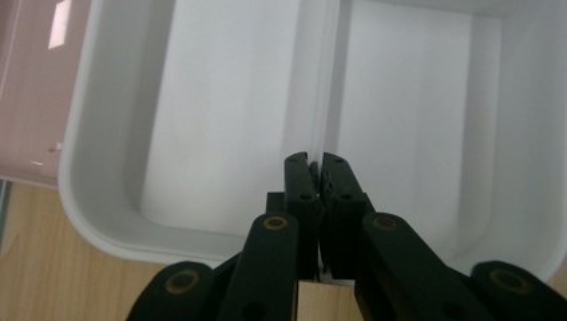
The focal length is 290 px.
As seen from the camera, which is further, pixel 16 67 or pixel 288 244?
pixel 16 67

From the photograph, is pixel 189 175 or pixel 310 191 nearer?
pixel 310 191

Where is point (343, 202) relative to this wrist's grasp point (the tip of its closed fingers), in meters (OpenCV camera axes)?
(0.006, 0.005, -0.032)

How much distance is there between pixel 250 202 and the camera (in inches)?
7.49

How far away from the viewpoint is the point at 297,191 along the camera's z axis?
8.6 cm

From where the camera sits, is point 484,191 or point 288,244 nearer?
point 288,244

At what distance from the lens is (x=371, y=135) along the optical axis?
19.6 centimetres

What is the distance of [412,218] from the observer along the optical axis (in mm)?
192

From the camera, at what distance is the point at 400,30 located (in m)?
0.20

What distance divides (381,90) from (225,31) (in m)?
0.12

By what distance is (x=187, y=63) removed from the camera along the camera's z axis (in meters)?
0.20

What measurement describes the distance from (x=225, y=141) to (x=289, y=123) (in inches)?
1.76

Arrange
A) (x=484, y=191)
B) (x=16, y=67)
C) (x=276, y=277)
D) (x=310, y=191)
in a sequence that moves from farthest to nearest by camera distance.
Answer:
(x=16, y=67) → (x=484, y=191) → (x=310, y=191) → (x=276, y=277)

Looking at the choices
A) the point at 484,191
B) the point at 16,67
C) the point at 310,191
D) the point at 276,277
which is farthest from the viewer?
the point at 16,67

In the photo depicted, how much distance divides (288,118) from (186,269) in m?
0.15

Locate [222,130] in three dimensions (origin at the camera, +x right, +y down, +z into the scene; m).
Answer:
(-0.040, -0.020, 0.196)

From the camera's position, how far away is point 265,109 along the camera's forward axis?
19.7 cm

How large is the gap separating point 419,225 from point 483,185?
52mm

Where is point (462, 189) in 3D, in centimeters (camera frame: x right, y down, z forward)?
(12.1, 2.0, 19.3)

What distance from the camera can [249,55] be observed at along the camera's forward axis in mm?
200

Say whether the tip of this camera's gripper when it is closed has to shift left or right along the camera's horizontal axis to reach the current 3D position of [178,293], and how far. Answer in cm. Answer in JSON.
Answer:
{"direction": "left", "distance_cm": 3.0}

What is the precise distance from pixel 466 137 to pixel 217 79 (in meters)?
0.17

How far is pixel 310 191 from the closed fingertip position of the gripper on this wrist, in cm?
2.7

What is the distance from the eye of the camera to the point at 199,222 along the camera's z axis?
19.0 cm

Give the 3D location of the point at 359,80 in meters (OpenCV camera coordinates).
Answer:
(0.053, -0.054, 0.199)

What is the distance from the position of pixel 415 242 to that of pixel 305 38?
0.17 m

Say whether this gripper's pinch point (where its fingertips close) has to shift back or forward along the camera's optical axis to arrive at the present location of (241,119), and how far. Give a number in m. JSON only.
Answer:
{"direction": "forward", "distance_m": 0.084}
